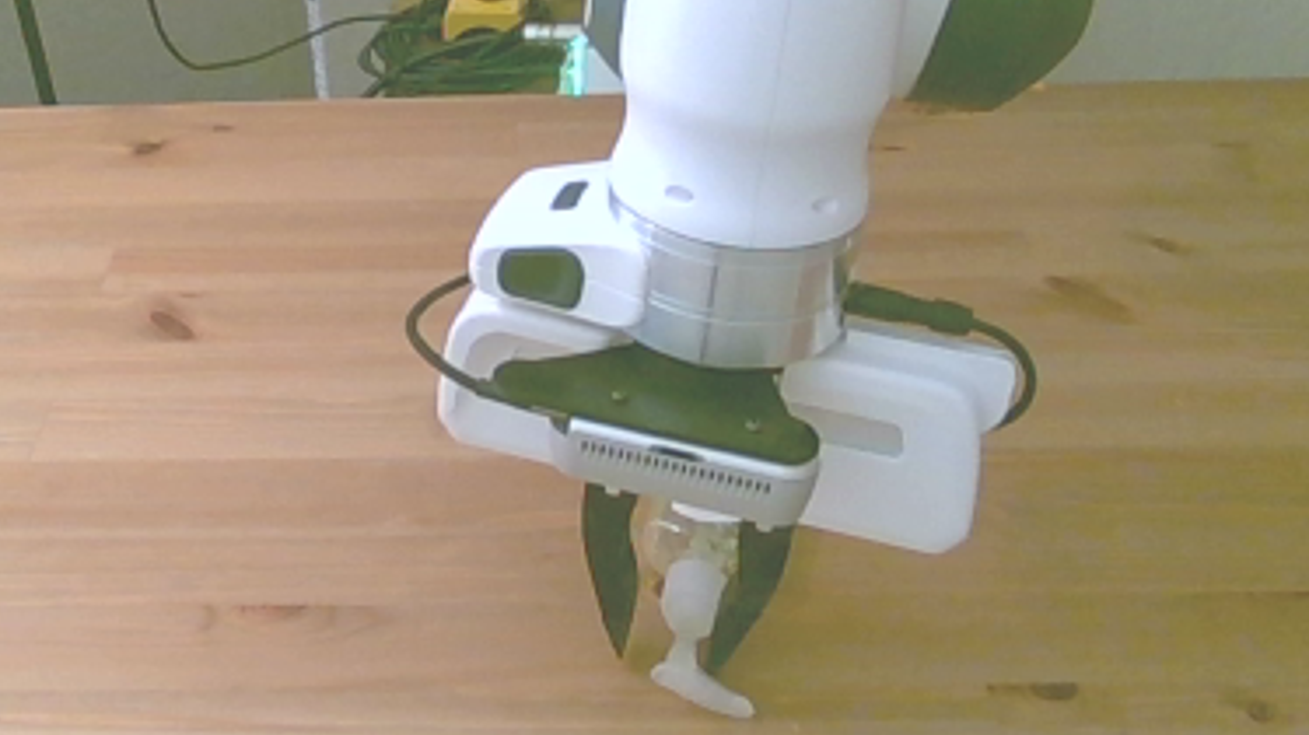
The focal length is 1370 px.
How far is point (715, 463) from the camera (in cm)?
50.1
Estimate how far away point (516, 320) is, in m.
0.49
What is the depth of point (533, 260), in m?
0.47
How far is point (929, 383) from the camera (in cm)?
45.8
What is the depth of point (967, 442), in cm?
46.3
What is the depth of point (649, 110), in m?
0.43
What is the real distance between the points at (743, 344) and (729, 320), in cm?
1.1
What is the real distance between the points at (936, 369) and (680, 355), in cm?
8.7
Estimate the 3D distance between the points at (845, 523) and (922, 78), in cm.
16.2
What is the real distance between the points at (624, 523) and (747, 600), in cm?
5.5
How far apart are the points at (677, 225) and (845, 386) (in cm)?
9.0
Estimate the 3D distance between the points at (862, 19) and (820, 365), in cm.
12.9
